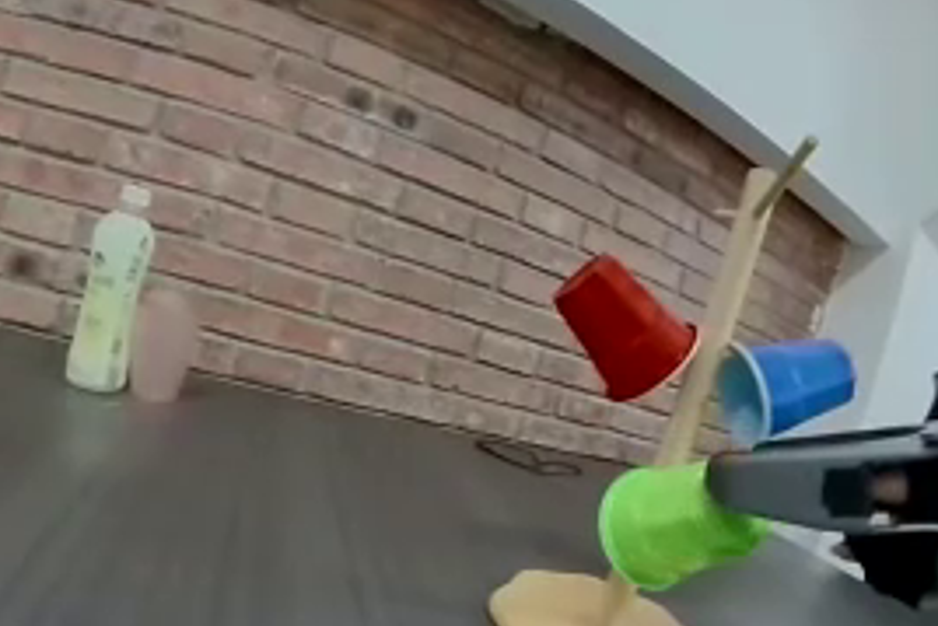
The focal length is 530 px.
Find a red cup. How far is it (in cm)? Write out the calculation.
Pixel: (610, 309)
Endpoints: (569, 280), (666, 377)
Apparent span = sqrt((666 - 569)**2 + (377 - 280)**2) = 137 px
Physical span ~ 8.2 cm
Distance from the camera = focal length * physical span / apparent span = 530 * 8.2 / 137 = 31.7 cm
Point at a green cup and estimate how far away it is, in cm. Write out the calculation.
Pixel: (663, 529)
Endpoints: (656, 471), (699, 570)
Apparent span = sqrt((699 - 656)**2 + (570 - 471)**2) = 108 px
Physical span ~ 5.4 cm
Distance from the camera = focal length * physical span / apparent span = 530 * 5.4 / 108 = 26.5 cm
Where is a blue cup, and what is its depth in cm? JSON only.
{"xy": [775, 389], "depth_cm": 30.2}
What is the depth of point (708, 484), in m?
0.231
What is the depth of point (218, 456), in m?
0.447
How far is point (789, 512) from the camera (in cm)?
19.7
